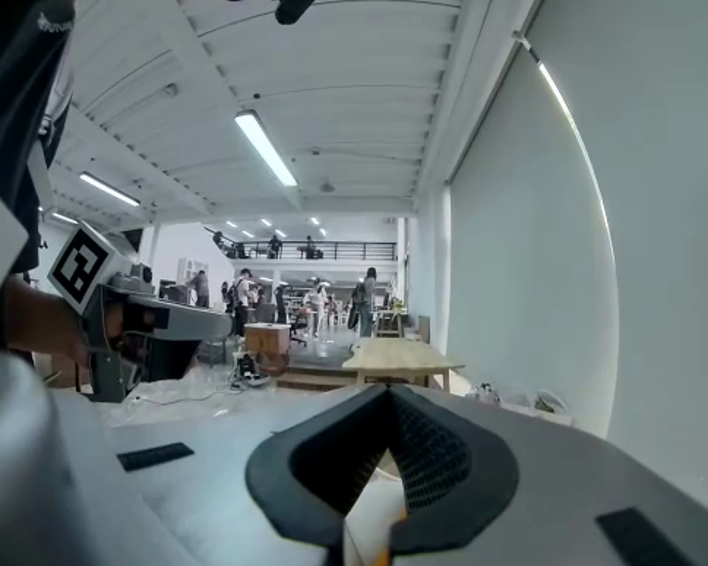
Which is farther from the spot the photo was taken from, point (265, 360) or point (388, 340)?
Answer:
point (265, 360)
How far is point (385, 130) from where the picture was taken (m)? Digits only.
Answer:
1.98
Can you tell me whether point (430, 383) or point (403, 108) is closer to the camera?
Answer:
point (403, 108)
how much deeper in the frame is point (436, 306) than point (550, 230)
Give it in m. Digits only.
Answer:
1.45
